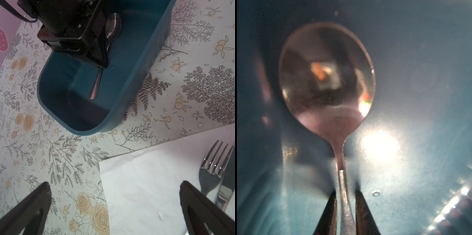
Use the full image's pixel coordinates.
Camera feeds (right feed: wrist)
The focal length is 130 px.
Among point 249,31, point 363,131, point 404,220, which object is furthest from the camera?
point 404,220

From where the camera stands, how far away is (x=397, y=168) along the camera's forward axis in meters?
0.086

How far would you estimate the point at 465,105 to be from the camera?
0.069 meters

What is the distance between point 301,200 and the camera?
3.53 inches

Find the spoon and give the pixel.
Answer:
(325, 75)

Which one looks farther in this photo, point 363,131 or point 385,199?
point 385,199

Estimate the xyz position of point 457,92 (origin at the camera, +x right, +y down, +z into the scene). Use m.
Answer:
(0.048, -0.011, 0.065)

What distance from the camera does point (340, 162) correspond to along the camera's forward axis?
7.7cm

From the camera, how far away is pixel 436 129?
2.92 inches

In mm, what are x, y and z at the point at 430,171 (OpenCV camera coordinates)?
(51, 35, 91)

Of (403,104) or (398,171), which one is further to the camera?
(398,171)

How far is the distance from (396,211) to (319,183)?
0.071 m

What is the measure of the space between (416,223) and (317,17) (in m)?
0.161

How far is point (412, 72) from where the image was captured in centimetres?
5.7

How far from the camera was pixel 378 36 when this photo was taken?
5.1 centimetres

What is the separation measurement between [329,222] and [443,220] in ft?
0.368

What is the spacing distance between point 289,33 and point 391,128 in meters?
0.060

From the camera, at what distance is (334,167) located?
0.078m
